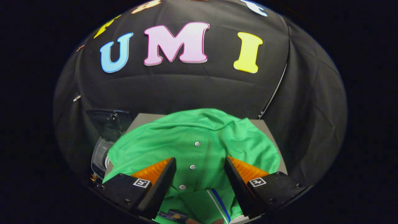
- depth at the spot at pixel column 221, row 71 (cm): 49.2
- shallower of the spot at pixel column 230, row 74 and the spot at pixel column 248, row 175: spot at pixel column 248, row 175
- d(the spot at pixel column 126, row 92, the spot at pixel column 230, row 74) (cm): 67.6
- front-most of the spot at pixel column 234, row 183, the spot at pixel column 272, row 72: spot at pixel column 234, row 183
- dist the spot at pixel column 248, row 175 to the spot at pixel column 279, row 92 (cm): 68.2
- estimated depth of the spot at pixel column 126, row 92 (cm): 53.2
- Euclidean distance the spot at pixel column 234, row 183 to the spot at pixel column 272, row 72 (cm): 67.4
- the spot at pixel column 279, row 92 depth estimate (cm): 51.4
